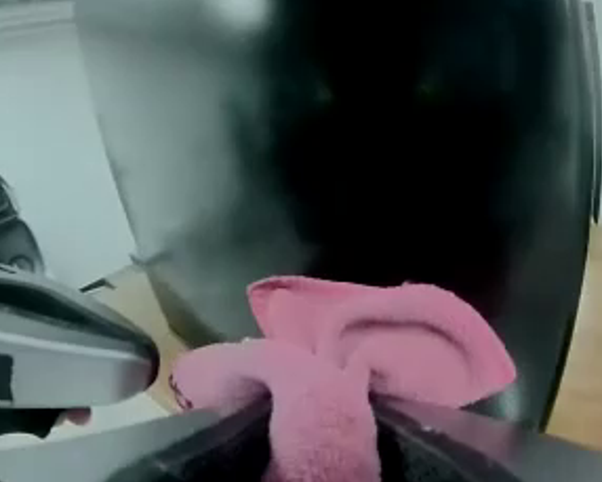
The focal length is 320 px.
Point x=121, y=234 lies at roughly 125.1 inches from the camera.
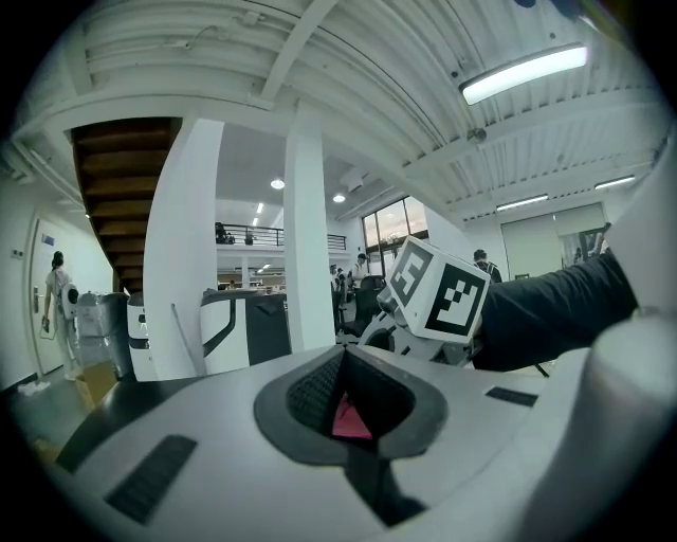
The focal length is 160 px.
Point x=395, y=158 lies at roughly 72.8 inches from the camera.
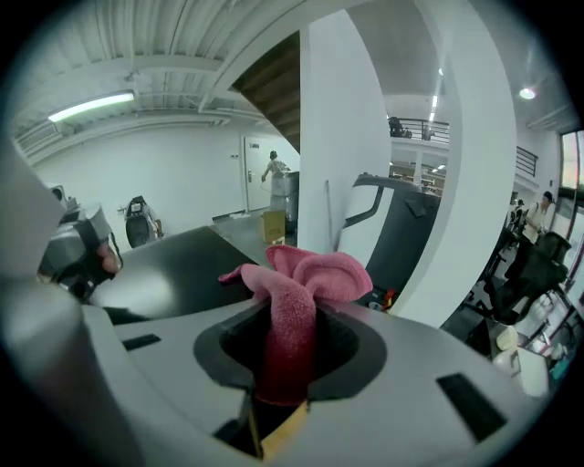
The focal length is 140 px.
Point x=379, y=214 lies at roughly 35.8 inches from the camera.
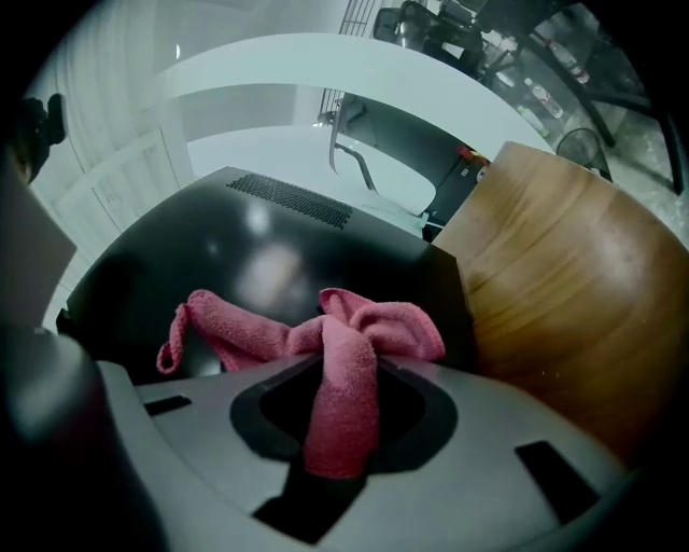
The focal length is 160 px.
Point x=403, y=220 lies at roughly 49.1 inches from the camera.
